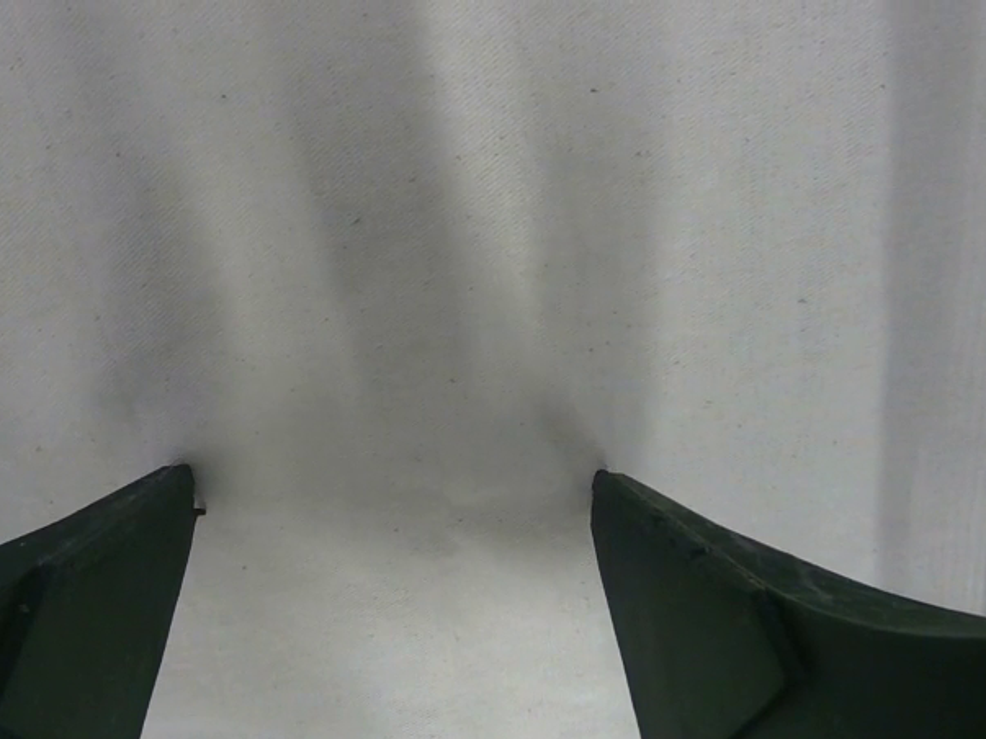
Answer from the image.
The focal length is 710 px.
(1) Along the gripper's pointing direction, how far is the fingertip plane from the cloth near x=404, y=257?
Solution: 2.0cm
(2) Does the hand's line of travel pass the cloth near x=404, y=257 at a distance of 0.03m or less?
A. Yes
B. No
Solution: B
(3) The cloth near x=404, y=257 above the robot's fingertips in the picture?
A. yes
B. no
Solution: A
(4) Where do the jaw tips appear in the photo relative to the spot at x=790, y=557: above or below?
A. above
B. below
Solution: A
